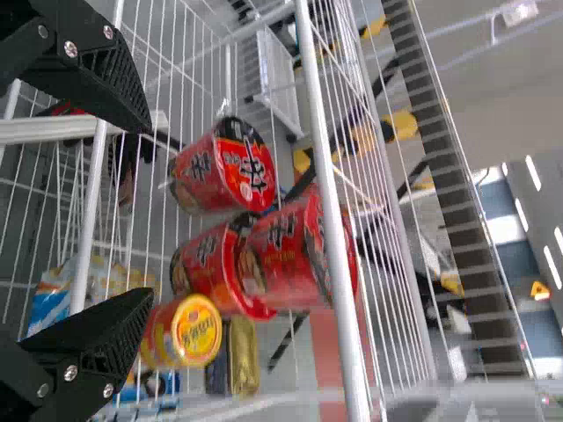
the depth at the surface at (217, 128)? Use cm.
around 45.7 cm
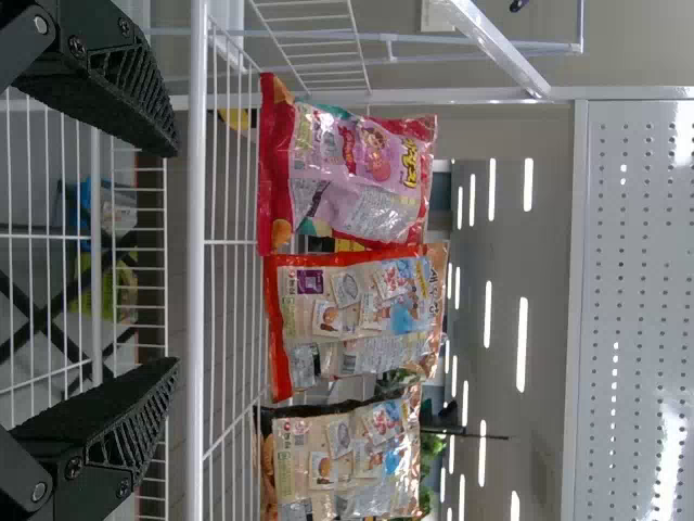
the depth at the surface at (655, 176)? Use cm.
around 48.9 cm
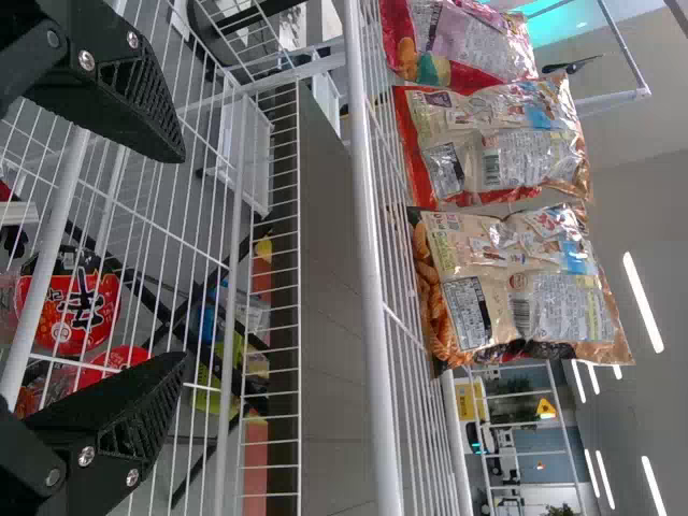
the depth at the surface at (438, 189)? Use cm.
around 47.9 cm
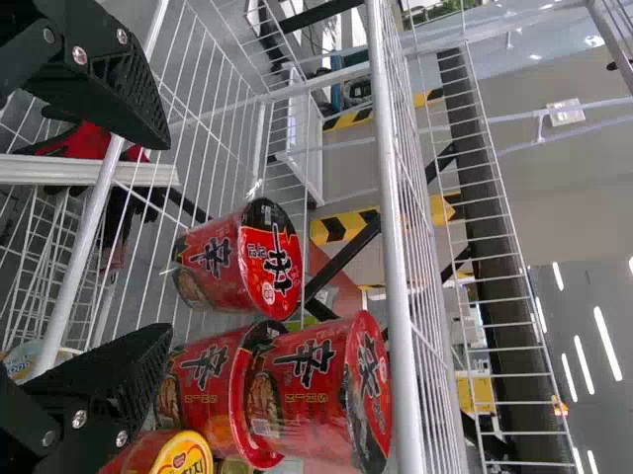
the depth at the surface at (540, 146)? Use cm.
around 155.9 cm
